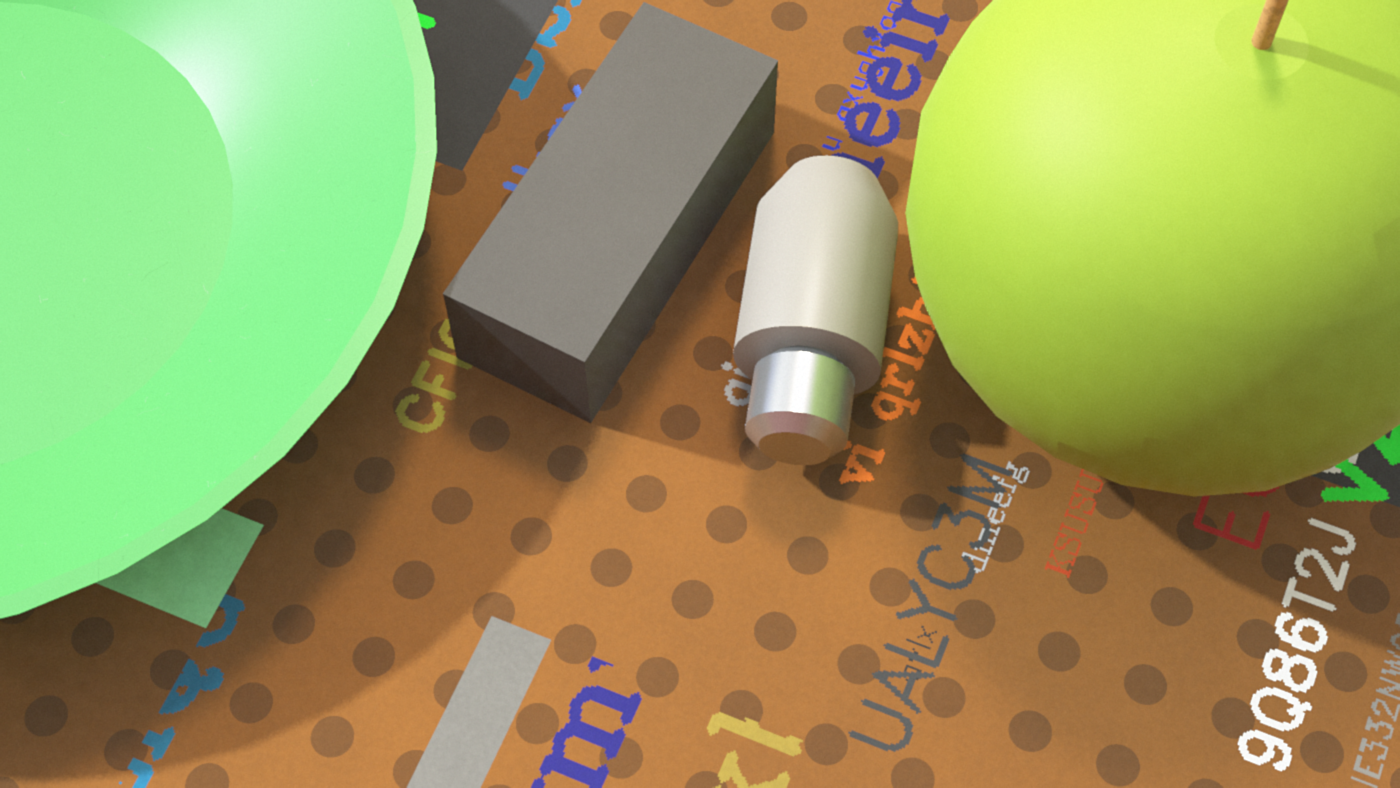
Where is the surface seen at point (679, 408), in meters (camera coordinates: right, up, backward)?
(-0.003, -0.002, -0.319)

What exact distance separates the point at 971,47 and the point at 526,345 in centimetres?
7.6

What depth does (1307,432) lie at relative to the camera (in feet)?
0.882

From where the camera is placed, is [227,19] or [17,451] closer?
[17,451]

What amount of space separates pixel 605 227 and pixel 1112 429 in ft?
0.269

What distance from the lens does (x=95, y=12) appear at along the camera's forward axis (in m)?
0.348

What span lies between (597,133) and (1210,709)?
122 mm

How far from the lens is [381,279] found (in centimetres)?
30.2

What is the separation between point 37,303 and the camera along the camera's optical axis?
0.323 meters

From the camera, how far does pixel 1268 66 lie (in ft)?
0.848

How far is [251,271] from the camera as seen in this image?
0.322 metres

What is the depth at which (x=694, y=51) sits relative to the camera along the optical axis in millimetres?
326

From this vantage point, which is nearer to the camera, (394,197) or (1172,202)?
(1172,202)

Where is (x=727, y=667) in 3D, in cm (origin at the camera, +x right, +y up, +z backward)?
(0.4, -3.8, -30.1)

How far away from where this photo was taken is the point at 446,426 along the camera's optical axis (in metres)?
0.318

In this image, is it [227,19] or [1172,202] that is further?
[227,19]

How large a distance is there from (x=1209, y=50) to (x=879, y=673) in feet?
0.320
